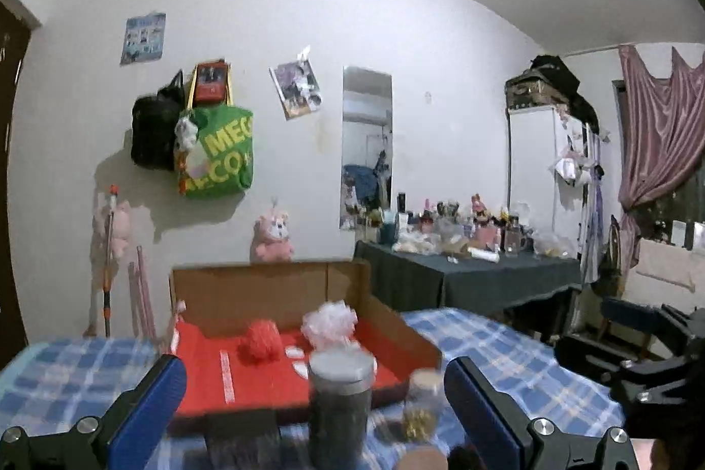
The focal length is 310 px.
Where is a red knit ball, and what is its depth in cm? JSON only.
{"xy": [264, 342], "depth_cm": 46.1}
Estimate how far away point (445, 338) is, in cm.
55.6
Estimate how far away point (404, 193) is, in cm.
163.2
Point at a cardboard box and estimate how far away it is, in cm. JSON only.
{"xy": [224, 298], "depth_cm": 53.8}
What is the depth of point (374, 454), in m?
0.293
